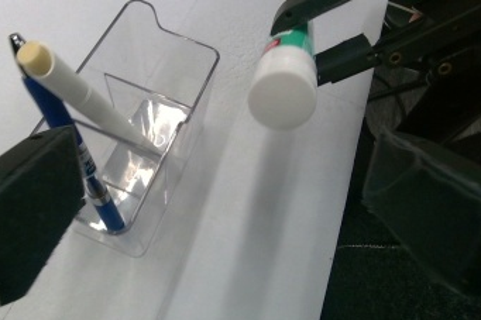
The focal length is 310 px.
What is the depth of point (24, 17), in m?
0.294
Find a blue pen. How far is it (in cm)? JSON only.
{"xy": [52, 107], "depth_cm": 13.5}
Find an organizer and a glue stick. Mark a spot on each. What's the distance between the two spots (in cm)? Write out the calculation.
Organizer: pixel (147, 66), depth ~ 22.5 cm
Glue stick: pixel (282, 93), depth ~ 12.1 cm
Difference in the image plane ~ 8.6 cm
Depth difference = 22.5 - 12.1 = 10.4 cm
Total distance = sqrt(difference in the image plane**2 + depth difference**2) = sqrt(8.6**2 + 10.4**2) = 13.5 cm
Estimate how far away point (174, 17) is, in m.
0.313
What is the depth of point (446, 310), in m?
0.203
